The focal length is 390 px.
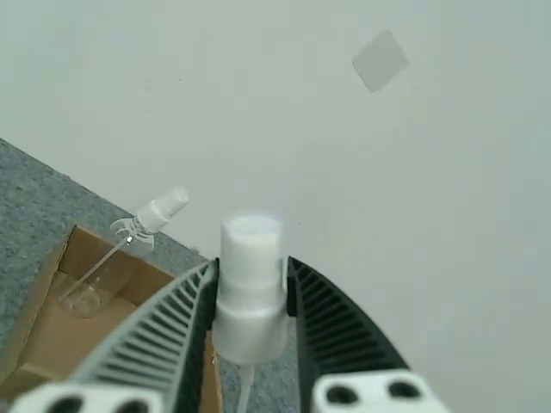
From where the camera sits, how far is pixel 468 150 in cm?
59.1

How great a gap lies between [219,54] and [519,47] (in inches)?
15.59

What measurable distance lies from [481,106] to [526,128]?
0.100m

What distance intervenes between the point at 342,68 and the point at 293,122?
3.52 inches

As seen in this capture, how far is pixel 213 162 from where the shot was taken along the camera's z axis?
0.518 meters

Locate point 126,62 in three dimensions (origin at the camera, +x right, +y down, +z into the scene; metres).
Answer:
(-0.163, -0.161, 0.429)

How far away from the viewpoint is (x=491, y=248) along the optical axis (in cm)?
73.5

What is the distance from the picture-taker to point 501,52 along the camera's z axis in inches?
20.19

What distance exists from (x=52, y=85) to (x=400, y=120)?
17.01 inches

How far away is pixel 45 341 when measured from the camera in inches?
11.68

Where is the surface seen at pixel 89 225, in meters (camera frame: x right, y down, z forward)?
(-0.206, 0.019, 0.434)

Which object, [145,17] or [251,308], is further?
[145,17]

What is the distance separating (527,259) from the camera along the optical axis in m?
0.765

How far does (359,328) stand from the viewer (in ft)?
0.305

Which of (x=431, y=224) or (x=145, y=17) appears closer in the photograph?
(x=145, y=17)

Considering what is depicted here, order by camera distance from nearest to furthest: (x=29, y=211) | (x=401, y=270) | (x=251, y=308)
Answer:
(x=251, y=308) < (x=29, y=211) < (x=401, y=270)

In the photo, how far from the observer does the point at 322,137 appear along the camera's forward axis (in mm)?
529
